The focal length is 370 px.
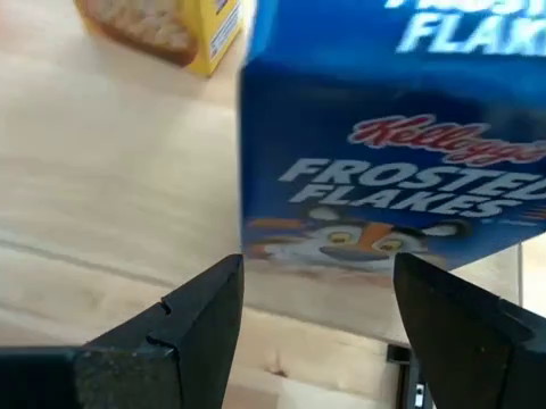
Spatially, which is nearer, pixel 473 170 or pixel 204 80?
pixel 473 170

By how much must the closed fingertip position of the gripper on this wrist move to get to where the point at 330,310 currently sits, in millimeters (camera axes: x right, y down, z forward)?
(9, 26, 45)

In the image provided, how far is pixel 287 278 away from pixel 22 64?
0.17 metres

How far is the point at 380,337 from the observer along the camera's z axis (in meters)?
0.15

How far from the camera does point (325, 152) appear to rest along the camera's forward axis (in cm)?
6.6

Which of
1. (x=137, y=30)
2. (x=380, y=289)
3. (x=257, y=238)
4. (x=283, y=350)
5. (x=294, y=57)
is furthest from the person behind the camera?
(x=283, y=350)

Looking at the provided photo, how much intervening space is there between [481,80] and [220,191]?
0.13 meters

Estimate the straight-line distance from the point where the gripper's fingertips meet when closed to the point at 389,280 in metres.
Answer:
0.06

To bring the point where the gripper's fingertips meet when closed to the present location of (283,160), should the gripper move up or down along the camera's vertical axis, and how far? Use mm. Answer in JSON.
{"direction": "up", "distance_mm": 27}

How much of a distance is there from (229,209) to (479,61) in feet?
0.42

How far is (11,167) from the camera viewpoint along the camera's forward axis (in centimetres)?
16.6

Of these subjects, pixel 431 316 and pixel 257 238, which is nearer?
pixel 431 316

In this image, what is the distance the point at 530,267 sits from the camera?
0.547 feet

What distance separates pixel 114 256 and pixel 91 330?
160 mm

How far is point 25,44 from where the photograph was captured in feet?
0.63

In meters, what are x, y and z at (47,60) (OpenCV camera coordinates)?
(-0.113, -0.072, 0.189)

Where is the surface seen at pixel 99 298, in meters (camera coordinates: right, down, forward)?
(-0.134, 0.072, 0.289)

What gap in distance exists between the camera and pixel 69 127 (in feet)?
0.58

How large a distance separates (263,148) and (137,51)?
161mm

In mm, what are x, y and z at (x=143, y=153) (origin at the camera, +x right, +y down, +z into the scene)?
(-60, -23, 173)

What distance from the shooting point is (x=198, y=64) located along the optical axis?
18.4 centimetres

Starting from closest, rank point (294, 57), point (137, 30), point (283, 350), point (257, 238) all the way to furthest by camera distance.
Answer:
point (294, 57) → point (257, 238) → point (137, 30) → point (283, 350)

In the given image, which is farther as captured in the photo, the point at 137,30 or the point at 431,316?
the point at 137,30

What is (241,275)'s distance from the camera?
3.99 inches

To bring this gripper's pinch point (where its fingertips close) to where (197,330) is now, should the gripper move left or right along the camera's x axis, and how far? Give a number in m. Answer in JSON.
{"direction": "left", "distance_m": 0.029}

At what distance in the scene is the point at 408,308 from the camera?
9.3 cm

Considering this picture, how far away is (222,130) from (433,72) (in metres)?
0.14
